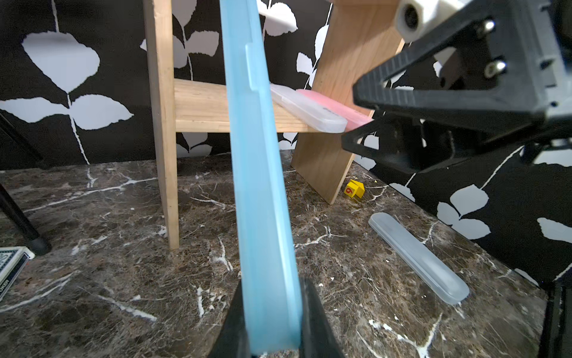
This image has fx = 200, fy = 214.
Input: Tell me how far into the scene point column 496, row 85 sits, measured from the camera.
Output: 9.5cm
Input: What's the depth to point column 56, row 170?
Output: 41.7cm
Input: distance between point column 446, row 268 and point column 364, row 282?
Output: 20.9cm
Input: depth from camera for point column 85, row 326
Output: 23.4cm
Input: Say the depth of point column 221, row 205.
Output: 44.9cm
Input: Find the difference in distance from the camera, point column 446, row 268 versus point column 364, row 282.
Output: 5.8cm
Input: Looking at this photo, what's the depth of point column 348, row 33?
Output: 44.7cm
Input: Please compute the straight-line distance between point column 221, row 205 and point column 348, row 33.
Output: 45.7cm
